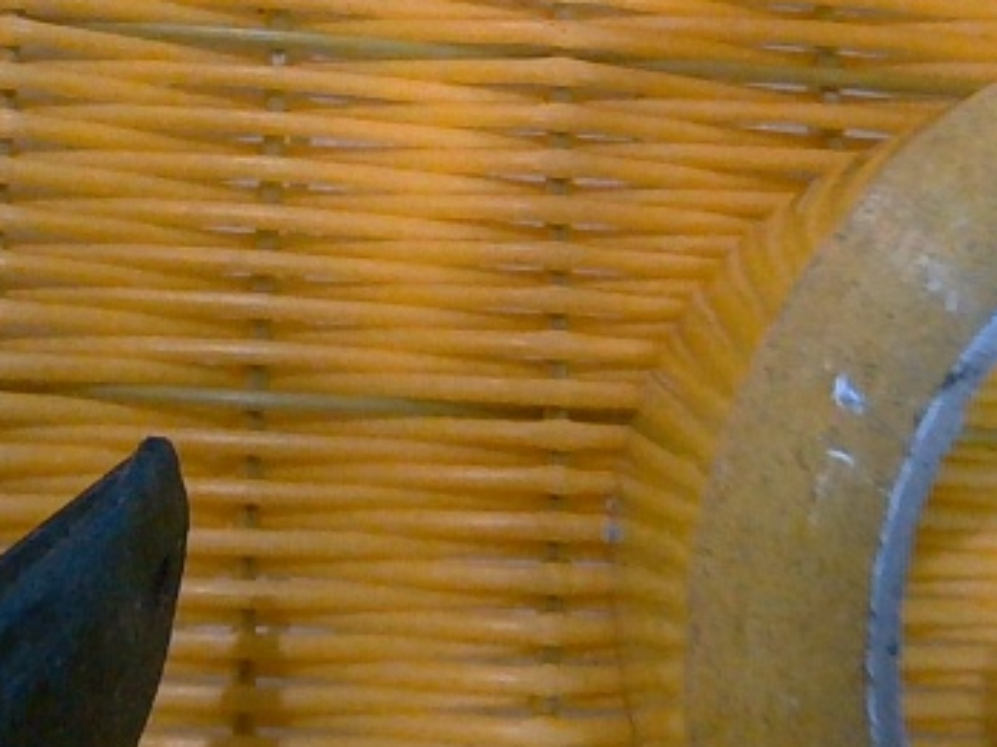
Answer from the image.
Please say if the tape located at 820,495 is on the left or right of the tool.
Right.
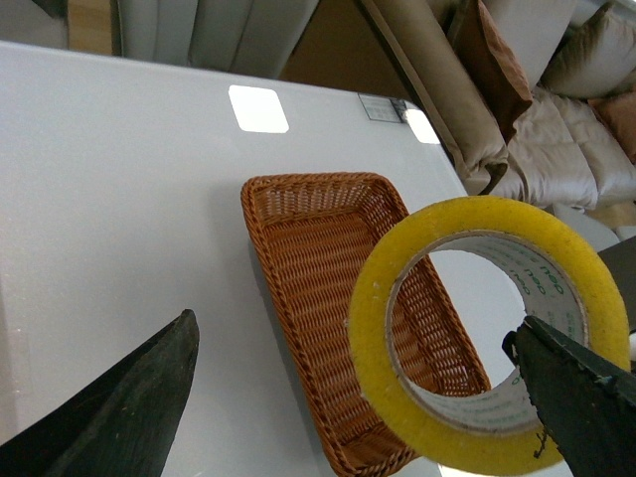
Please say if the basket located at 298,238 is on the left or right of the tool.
Left.
